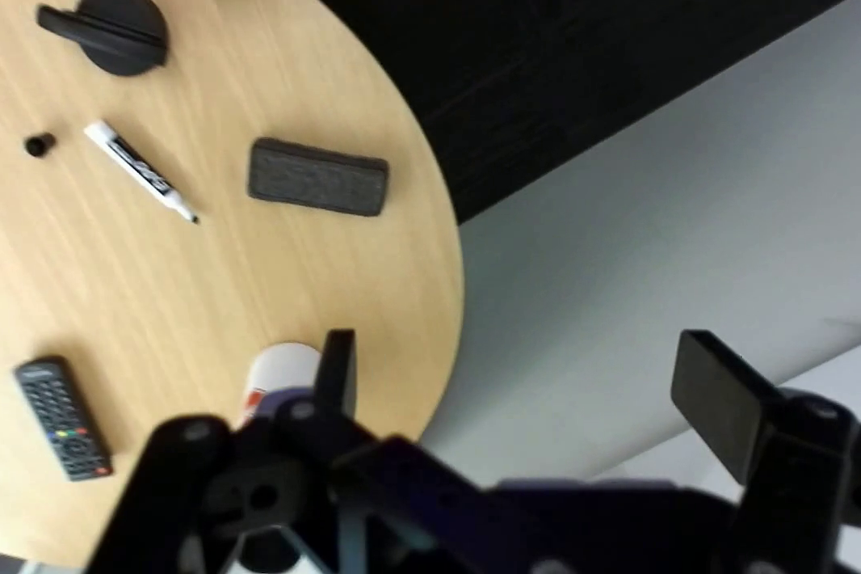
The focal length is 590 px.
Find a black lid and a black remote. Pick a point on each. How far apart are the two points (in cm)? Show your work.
Black lid: at (127, 44), depth ~ 44.6 cm
Black remote: at (64, 419), depth ~ 63.8 cm
Difference across the image ~ 36.2 cm
Depth difference = 63.8 - 44.6 = 19.2 cm
Total distance = sqrt(difference across the image**2 + depth difference**2) = sqrt(36.2**2 + 19.2**2) = 41.0 cm
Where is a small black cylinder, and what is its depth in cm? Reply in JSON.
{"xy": [39, 145], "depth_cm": 50.7}
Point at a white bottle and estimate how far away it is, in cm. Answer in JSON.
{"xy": [283, 365], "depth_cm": 60.9}
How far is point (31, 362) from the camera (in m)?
0.614
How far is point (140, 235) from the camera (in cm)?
57.7
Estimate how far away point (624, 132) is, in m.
1.368
